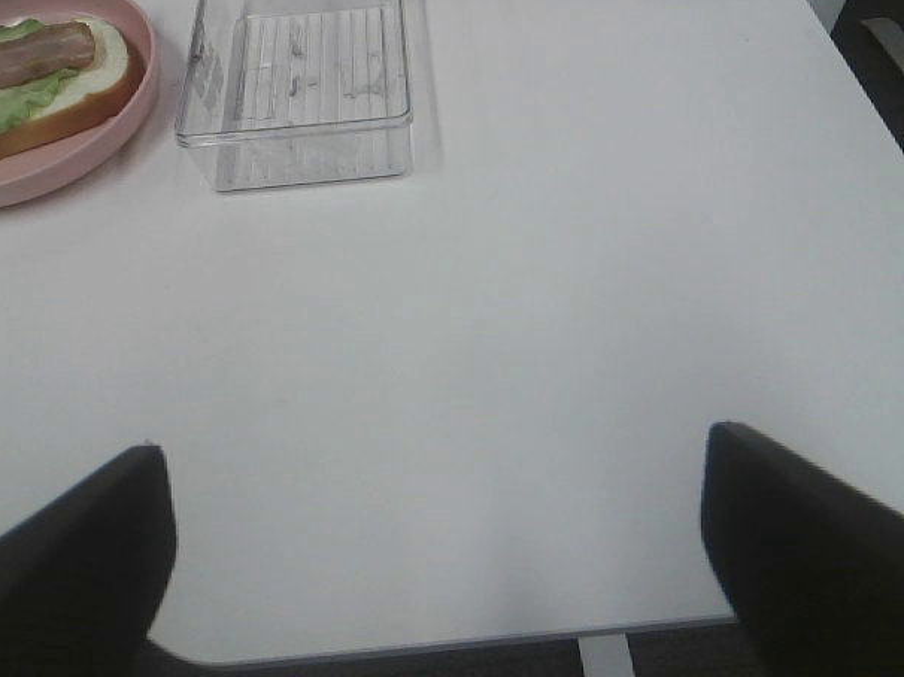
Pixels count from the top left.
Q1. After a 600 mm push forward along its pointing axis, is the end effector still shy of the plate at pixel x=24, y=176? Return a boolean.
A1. false

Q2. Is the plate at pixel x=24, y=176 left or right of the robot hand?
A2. To bring the tool in line with the plate at pixel x=24, y=176, nudge it left.

